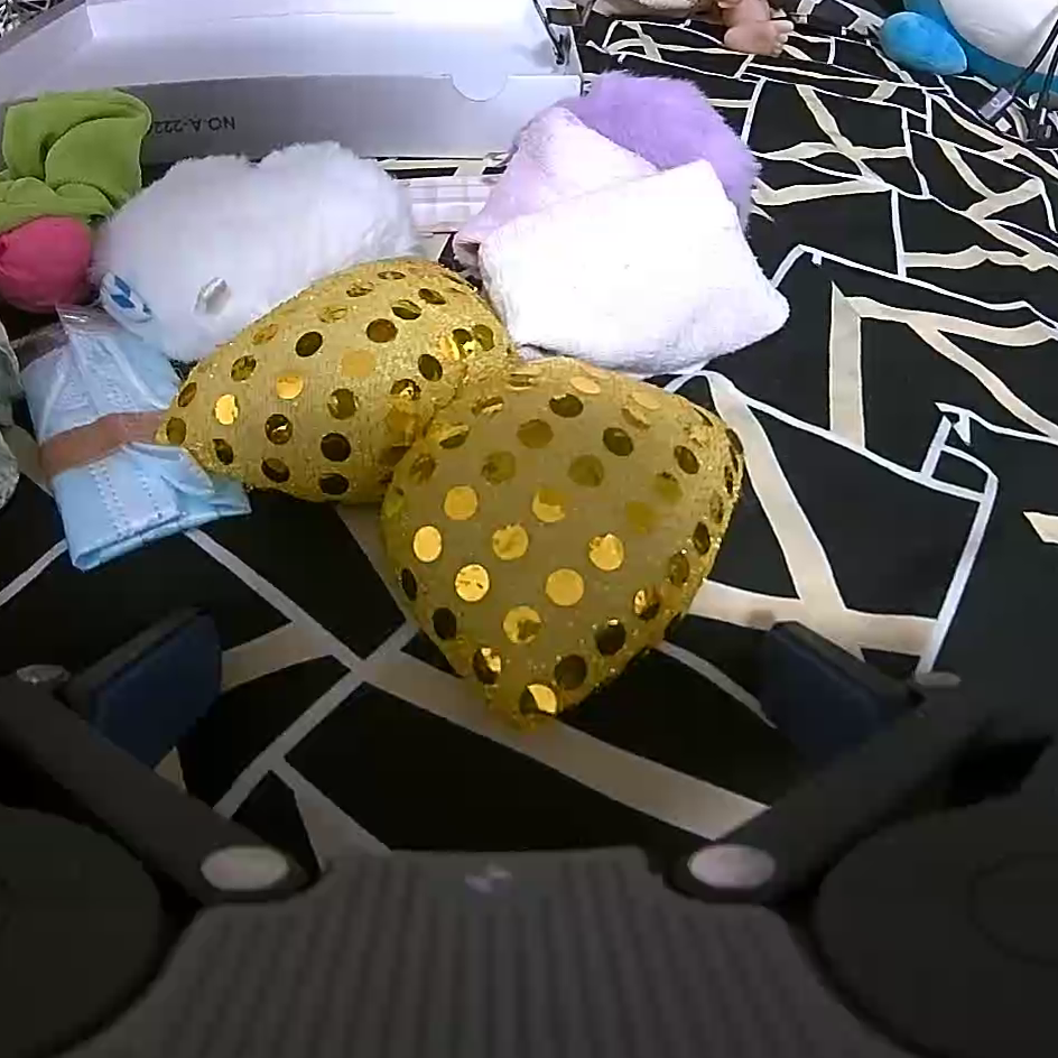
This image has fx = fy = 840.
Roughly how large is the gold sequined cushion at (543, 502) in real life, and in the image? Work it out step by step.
Real size: about 5.7 cm
Edge pixels: (445, 407), (668, 623)
Size in the image = sqrt((668 - 445)^2 + (623 - 407)^2) = 310 px
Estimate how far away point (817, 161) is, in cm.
33.1
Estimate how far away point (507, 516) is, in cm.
14.1
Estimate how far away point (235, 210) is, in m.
0.210
